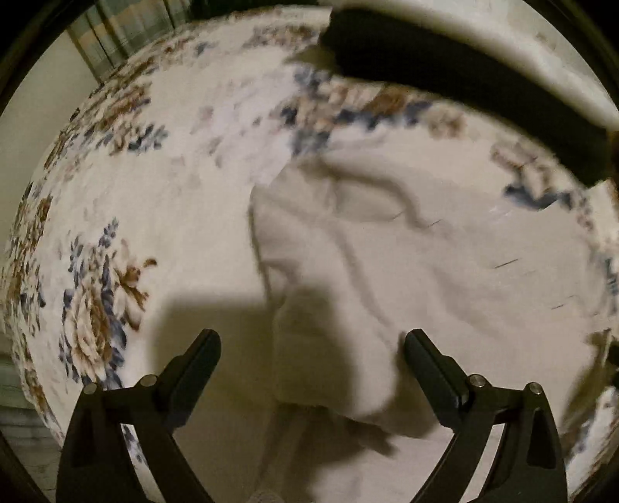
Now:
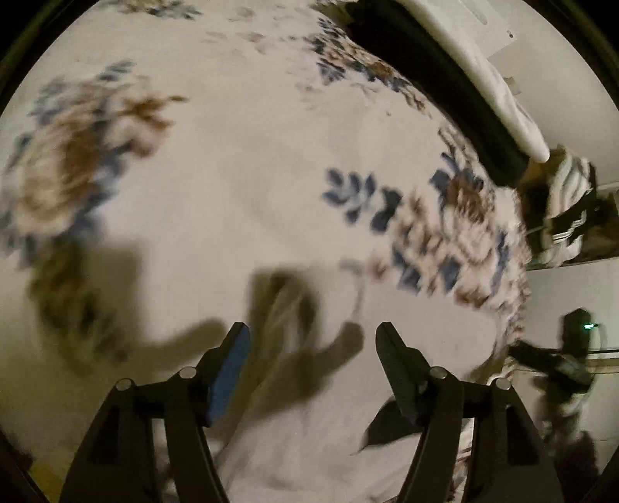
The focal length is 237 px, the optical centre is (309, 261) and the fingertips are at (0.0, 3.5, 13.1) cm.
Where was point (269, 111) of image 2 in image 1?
[226, 251]
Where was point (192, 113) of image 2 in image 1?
[163, 278]
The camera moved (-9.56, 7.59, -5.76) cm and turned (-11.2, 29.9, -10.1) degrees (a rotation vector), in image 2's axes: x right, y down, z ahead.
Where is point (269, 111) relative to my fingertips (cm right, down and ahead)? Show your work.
In image 1: (226, 251)
Lens distortion: noticeable, but triangulation still works here
With the camera's turn undone = (226, 251) rotated by (11.2, -29.9, 10.1) degrees = (36, 150)
Disparity in x = 36 − 269 = -233 px
Pixels from centre = 36 − 309 = -273 px
Depth = (focal length × move right − pixels from centre × move ahead) ÷ disparity = (237 × (-9.56) − (-273) × (-5.76)) ÷ (-233) = (-2265.72 − 1572.48) ÷ (-233) = -3838.2 ÷ (-233) = 16.5 cm
Right of the camera ≈ -3.3 cm
Down from the camera ≈ -12.4 cm
Offset = (right, down, depth) − fingertips = (-3.3, -12.4, 16.5) − (0.0, 3.5, 13.1) = (-3.3, -15.9, 3.4) cm
Between the fingers? no
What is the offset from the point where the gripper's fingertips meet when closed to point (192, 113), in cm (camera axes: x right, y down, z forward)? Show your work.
In image 1: (163, 278)
Lens distortion: noticeable, but triangulation still works here
With the camera's turn undone = (163, 278) rotated by (11.2, -29.9, 10.1) degrees = (-133, 160)
Disparity in x = -133 − 192 = -325 px
Pixels from centre = -133 − 309 = -442 px
Depth = (focal length × move right − pixels from centre × move ahead) ÷ disparity = (237 × (-9.56) − (-442) × (-5.76)) ÷ (-325) = (-2265.72 − 2545.92) ÷ (-325) = -4811.64 ÷ (-325) = 14.8 cm
Right of the camera ≈ -9.6 cm
Down from the camera ≈ -12.1 cm
Offset = (right, down, depth) − fingertips = (-9.6, -12.1, 14.8) − (0.0, 3.5, 13.1) = (-9.6, -15.6, 1.7) cm
Between the fingers? no
